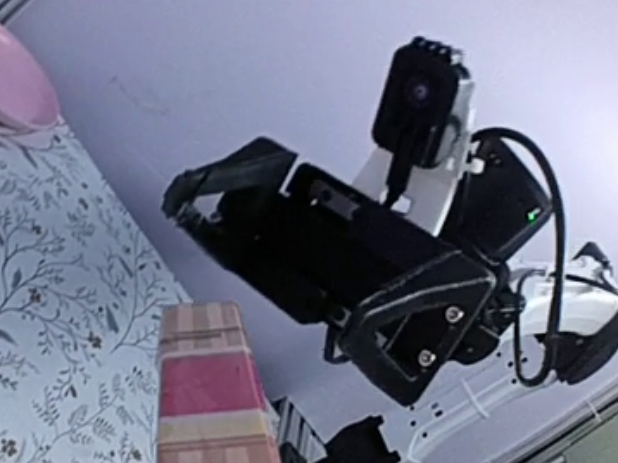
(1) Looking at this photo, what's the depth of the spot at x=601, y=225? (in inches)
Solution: 31in
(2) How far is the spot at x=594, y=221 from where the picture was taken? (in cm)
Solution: 79cm
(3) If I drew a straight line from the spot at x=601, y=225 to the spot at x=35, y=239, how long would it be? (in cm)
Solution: 74cm
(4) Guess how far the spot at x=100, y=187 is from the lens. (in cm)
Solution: 73cm
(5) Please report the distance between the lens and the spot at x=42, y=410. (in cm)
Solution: 40cm
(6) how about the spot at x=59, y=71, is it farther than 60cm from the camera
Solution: yes
